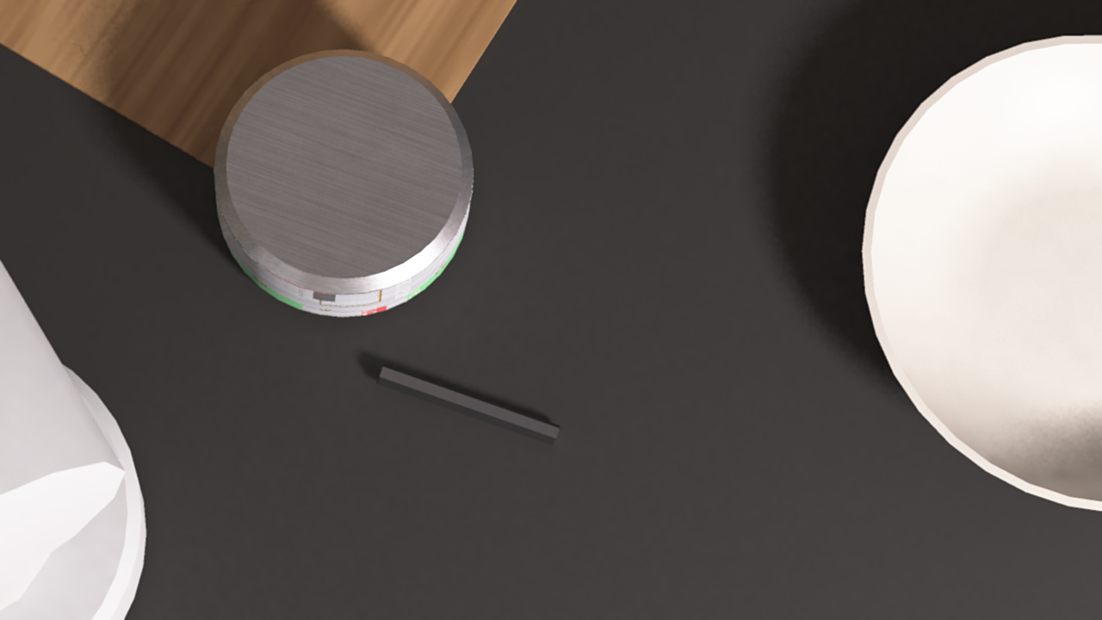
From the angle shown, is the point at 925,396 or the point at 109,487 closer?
the point at 109,487

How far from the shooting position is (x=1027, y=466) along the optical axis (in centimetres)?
91.7

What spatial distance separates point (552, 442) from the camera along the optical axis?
0.922m

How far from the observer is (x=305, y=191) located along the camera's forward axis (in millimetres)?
905

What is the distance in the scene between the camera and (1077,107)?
96.2cm

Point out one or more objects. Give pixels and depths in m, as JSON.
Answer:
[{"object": "can", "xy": [343, 182], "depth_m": 0.907}]

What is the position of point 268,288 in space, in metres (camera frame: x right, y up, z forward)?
(-0.094, 0.007, 0.922)

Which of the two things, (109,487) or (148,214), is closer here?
(109,487)

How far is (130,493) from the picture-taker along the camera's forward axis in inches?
34.47

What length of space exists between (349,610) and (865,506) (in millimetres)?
175

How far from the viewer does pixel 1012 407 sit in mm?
937

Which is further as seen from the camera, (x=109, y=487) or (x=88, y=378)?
(x=88, y=378)

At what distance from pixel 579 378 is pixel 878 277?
0.345 ft

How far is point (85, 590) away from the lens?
34.04 inches

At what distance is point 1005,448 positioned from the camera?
921 millimetres

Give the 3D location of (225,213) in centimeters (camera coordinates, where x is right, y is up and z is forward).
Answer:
(-10.6, 3.1, 90.4)

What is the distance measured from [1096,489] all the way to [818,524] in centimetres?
9.2

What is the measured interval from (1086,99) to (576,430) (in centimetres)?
21.2
